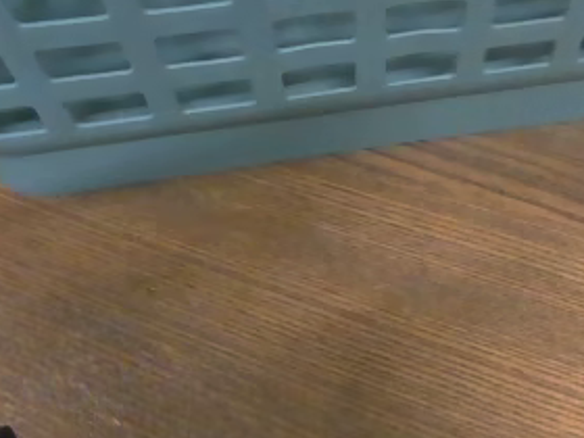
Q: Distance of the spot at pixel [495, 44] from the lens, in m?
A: 0.23 metres
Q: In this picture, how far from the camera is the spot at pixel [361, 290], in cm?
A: 25 centimetres
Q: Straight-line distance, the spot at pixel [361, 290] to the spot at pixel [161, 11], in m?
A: 0.12 metres
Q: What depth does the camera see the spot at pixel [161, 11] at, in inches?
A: 8 inches
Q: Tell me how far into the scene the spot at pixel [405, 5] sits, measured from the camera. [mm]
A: 225 millimetres
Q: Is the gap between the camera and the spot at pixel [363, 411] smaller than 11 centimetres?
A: No
